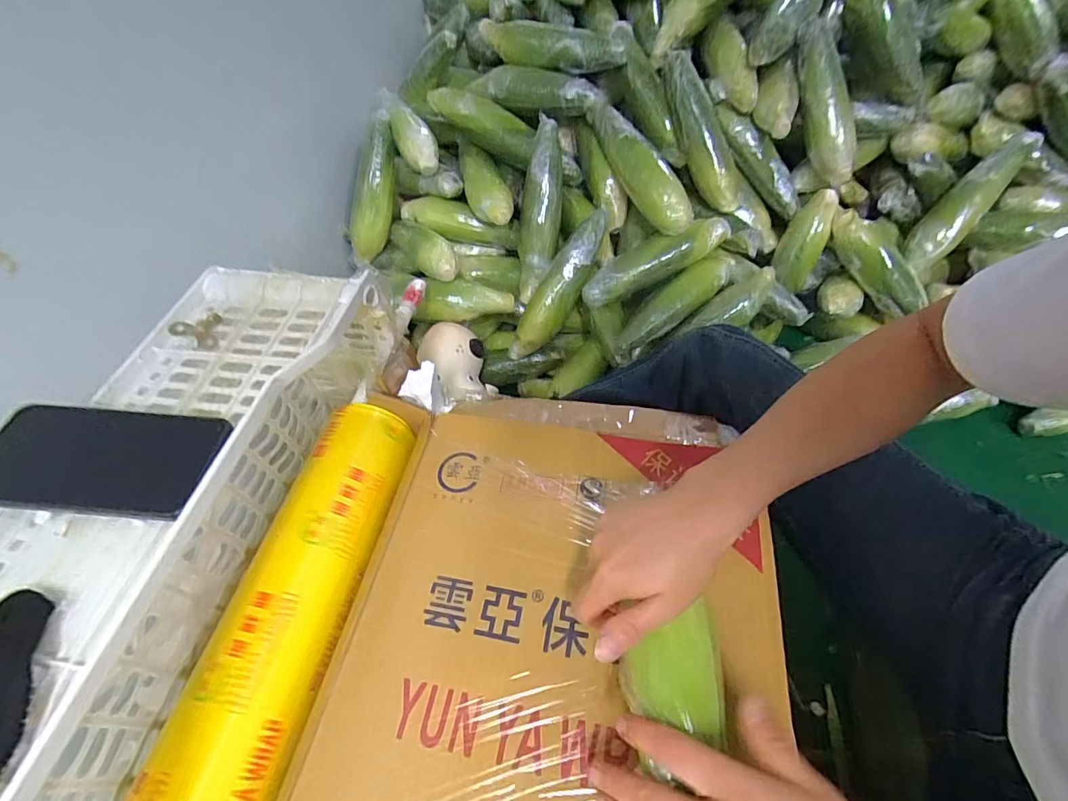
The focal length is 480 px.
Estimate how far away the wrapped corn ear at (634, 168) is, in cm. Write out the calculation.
Edge pixels: (593, 107), (684, 230)
Actual size ≈ 23.3 cm
Size in pixels = sqrt((684 - 593)^2 + (230 - 107)^2) = 153 px
Distance from the camera = focal length * actual size / size in pixels = 480 * 23.3 / 153 = 73.1 cm
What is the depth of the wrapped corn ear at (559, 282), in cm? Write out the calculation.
Edge pixels: (605, 211), (518, 358)
Actual size ≈ 27.6 cm
Size in pixels = sqrt((605 - 518)^2 + (358 - 211)^2) = 171 px
Distance from the camera = focal length * actual size / size in pixels = 480 * 27.6 / 171 = 77.5 cm
